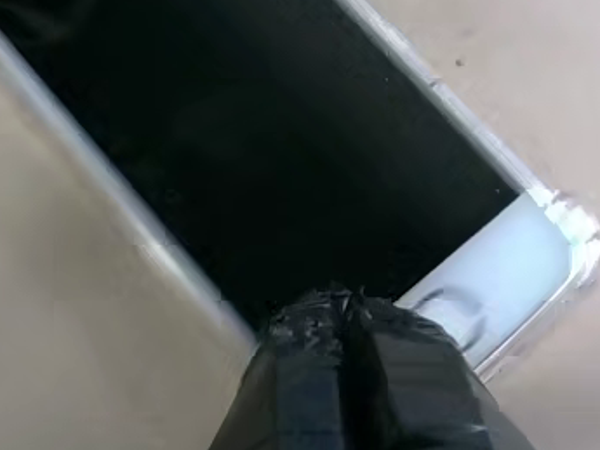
1. Is the surface at (x=428, y=127) more than 290 mm from where the picture was taken?
no
2. dist the surface at (x=447, y=58) to the round home button located at (x=465, y=311)? No need to be exact. Reply in plain English.
Measured point to point, the surface at (x=447, y=58) and the round home button located at (x=465, y=311) are 47 mm apart.
3. Checking: how far is the round home button located at (x=465, y=311) from my camera right now? No need to be exact. Reply in plain English.
Relative to the camera, the round home button located at (x=465, y=311) sits at a depth of 105 mm.
4. Quick one: depth of the surface at (x=423, y=245)? No need to be exact. Reply in plain English.
The surface at (x=423, y=245) lies at roughly 110 mm from the camera.
5. Is the surface at (x=447, y=58) set back farther from the camera than the surface at (x=4, y=337)?
yes
6. I want to know how far the surface at (x=503, y=158) is from the camera. No need to be exact. Reply in plain English.
In this image, the depth of the surface at (x=503, y=158) is roughly 116 mm.
7. What's the camera's distance to the surface at (x=56, y=322)? No need to be exact. Reply in plain English.
The photo places the surface at (x=56, y=322) at a depth of 105 mm.
